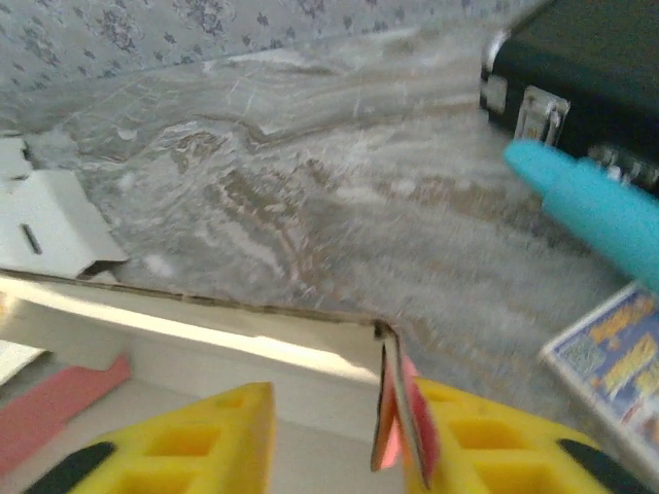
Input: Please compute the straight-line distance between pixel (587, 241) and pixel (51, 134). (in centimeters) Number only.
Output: 51.1
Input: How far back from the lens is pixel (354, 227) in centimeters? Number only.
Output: 27.1
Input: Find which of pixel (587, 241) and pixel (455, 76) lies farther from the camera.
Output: pixel (455, 76)
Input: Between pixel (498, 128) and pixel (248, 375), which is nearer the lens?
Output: pixel (248, 375)
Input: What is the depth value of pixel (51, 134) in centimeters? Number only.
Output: 43.8
